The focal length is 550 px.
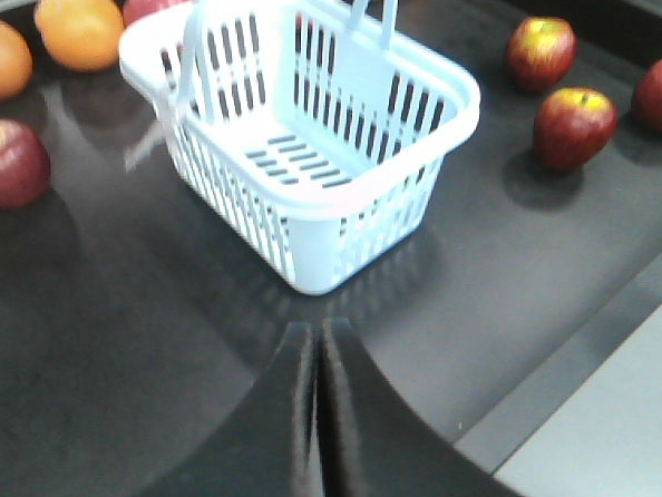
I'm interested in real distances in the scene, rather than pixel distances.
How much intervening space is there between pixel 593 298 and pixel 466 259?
0.109 m

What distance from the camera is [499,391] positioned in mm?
428

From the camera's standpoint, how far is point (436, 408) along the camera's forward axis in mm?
418

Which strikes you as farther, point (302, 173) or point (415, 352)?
point (302, 173)

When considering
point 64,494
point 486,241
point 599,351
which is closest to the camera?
point 64,494

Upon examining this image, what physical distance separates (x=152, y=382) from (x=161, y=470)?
66mm

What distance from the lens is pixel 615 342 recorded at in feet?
1.461

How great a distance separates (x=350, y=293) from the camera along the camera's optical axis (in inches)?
18.81

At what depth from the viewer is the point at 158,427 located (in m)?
0.400

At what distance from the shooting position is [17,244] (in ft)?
1.638

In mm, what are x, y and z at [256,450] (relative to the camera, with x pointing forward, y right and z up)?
(71, -9, -25)

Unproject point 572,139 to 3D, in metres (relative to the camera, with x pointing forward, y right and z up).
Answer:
(0.531, 0.230, 0.104)

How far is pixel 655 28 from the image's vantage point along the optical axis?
662 millimetres

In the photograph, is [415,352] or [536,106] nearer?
[415,352]

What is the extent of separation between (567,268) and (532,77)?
244 millimetres

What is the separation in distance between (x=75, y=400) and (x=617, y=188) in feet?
1.746

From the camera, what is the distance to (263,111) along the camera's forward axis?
1.978 ft
